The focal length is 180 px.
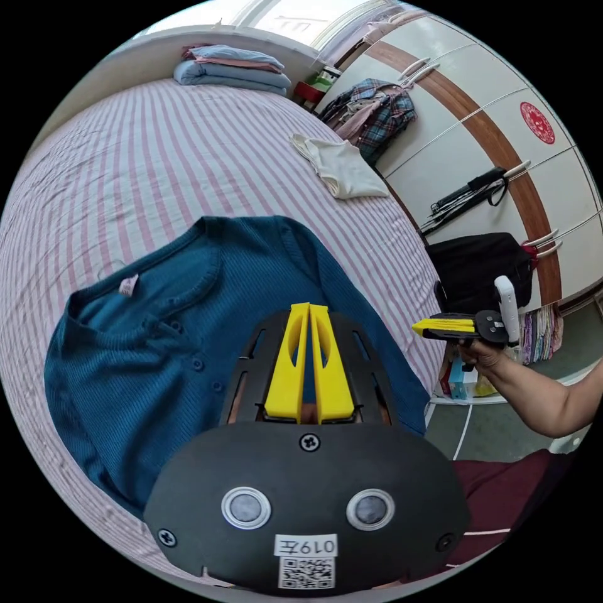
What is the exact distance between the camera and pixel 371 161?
1.224 meters

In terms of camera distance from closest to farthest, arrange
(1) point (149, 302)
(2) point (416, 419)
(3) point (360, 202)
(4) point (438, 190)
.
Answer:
(1) point (149, 302), (2) point (416, 419), (3) point (360, 202), (4) point (438, 190)

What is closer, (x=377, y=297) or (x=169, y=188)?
(x=169, y=188)

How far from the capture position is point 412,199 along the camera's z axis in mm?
1307

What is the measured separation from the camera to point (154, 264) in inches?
9.19

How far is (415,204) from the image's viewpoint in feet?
4.328

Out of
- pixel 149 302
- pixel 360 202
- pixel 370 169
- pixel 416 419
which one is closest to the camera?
pixel 149 302

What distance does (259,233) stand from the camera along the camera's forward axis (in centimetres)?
34.1

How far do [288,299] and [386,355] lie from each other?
291 millimetres

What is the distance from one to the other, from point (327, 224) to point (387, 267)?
0.824 feet

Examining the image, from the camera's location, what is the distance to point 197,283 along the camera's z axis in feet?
0.875

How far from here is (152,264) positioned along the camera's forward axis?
23.2 cm

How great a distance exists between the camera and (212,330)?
262 mm

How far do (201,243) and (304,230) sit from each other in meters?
0.219

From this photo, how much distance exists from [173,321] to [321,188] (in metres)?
0.559

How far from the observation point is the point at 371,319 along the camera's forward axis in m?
0.415

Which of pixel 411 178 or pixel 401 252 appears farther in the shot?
pixel 411 178

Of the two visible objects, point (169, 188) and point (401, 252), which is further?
point (401, 252)

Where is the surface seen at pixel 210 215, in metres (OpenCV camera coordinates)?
(-0.194, -0.192, 0.315)

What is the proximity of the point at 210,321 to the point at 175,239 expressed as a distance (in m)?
0.170

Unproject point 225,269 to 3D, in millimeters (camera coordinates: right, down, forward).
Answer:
(-140, -68, 300)

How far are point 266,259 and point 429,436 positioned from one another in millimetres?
2637

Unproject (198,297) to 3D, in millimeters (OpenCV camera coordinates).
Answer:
(-173, -15, 263)
